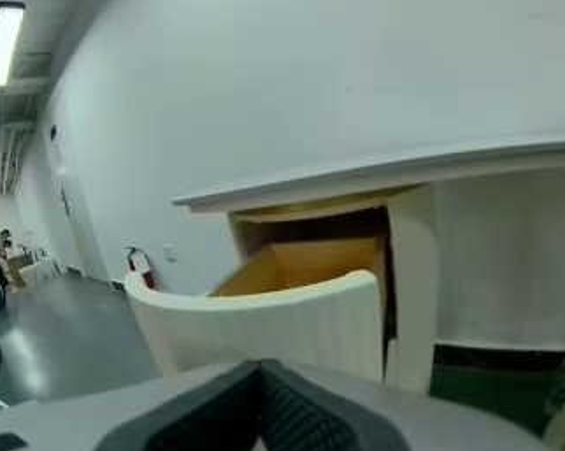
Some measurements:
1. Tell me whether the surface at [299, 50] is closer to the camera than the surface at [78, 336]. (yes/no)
Yes.
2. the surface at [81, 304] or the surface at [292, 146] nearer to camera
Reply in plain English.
Depth-wise, of the surface at [81, 304] and the surface at [292, 146], the nearer is the surface at [292, 146].
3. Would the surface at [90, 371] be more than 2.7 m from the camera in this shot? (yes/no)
No.
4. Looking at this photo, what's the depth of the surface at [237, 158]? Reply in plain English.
The range from the camera to the surface at [237, 158] is 1.043 m.
